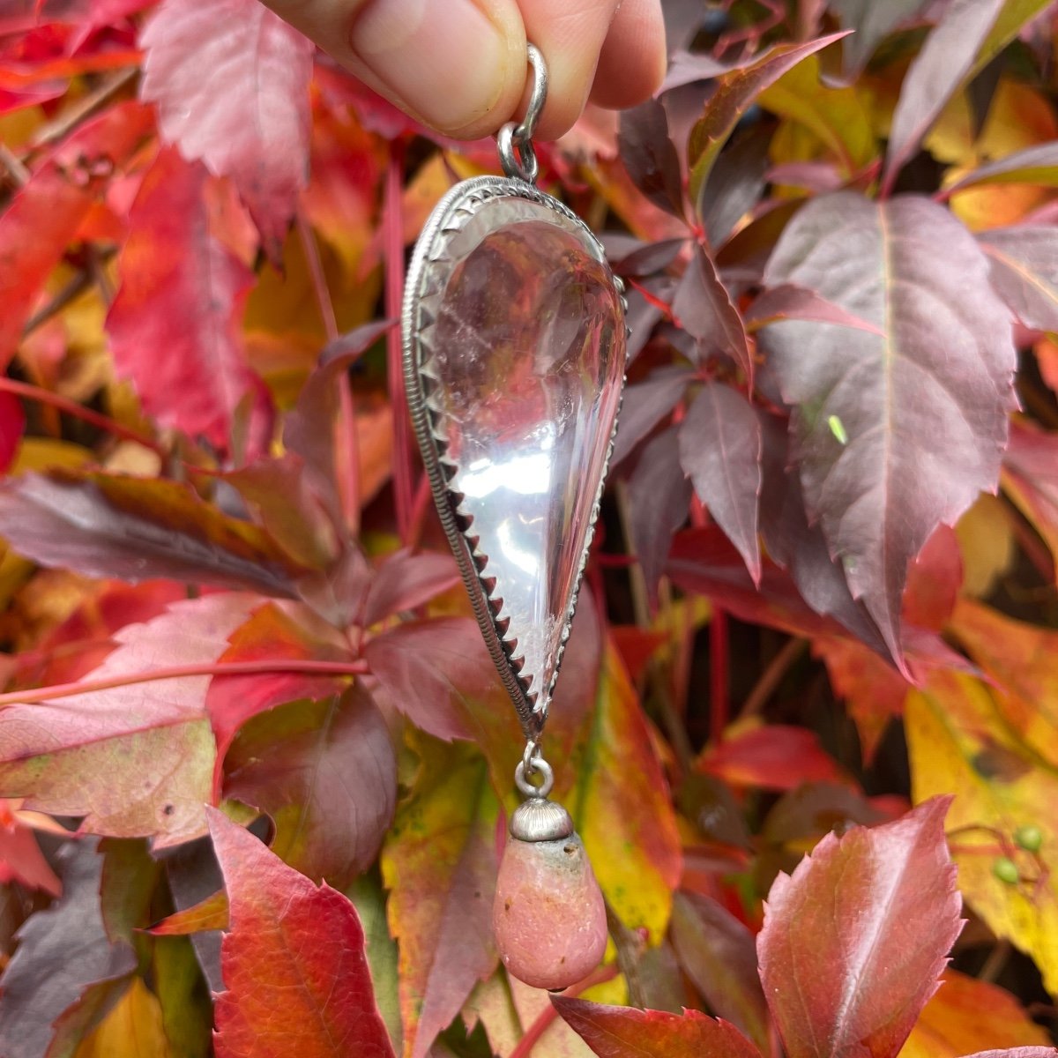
Looking at the rock crystal pendant seen at column 517, row 487, how wide is it?
0.016 meters.
Need the rock crystal pendant seen at column 517, row 487's length.
0.091 meters.
Measured side to side, is the dangling bead seen at column 547, row 900 larger than 0.023 meters?
No.
gripper aperture needed for the silver bezel setting seen at column 435, row 427?
0.018 meters.
How long does the silver bezel setting seen at column 435, row 427 measure from end to end?
0.051 meters.
Length of the dangling bead seen at column 547, row 900?
0.018 meters.
Next: overall length of the silver bail loop seen at column 525, row 130.
0.014 meters.
depth of the silver bail loop seen at column 525, row 130
0.136 meters.
